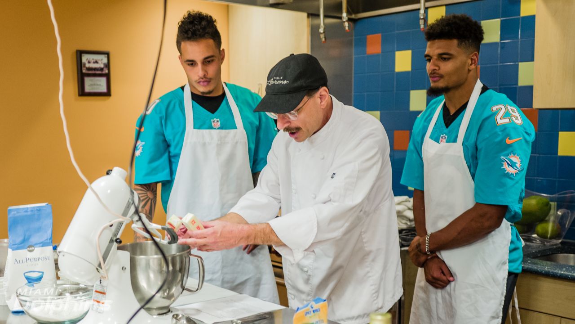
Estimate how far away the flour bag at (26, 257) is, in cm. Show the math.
Edge pixels: (22, 205), (22, 311)
True size ≈ 30.8 cm
Size in pixels = 311 - 205 = 106 px
Focal length ≈ 570 px
Distance = focal length × true size / size in pixels = 570 × 30.8 / 106 = 165.6 cm
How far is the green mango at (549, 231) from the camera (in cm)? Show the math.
Edge pixels: (534, 230), (561, 230)
True size ≈ 12.9 cm
Size in pixels = 561 - 534 = 27 px
Distance = focal length × true size / size in pixels = 570 × 12.9 / 27 = 272.3 cm
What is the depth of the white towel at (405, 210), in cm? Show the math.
Edge pixels: (402, 195), (407, 228)
True size ≈ 18.3 cm
Size in pixels = √((407 - 402)² + (228 - 195)²) = 33 px
Distance = focal length × true size / size in pixels = 570 × 18.3 / 33 = 316.1 cm
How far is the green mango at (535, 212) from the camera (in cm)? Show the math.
Edge pixels: (516, 223), (548, 199)
True size ≈ 19.7 cm
Size in pixels = √((548 - 516)² + (223 - 199)²) = 40 px
Distance = focal length × true size / size in pixels = 570 × 19.7 / 40 = 280.7 cm
